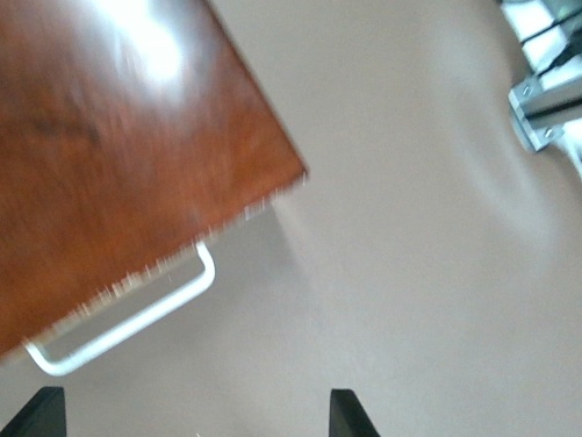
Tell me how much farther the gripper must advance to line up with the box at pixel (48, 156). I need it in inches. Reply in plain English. The approach-axis offset between the TCP and the box at pixel (48, 156) is 5.9 inches.
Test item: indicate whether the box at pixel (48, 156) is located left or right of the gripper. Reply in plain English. In this image, the box at pixel (48, 156) sits on the gripper's left.
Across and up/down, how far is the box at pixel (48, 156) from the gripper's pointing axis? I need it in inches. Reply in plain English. The sideways and vertical offset from the gripper's axis to the box at pixel (48, 156) is 4.3 inches to the left and 4.2 inches up.
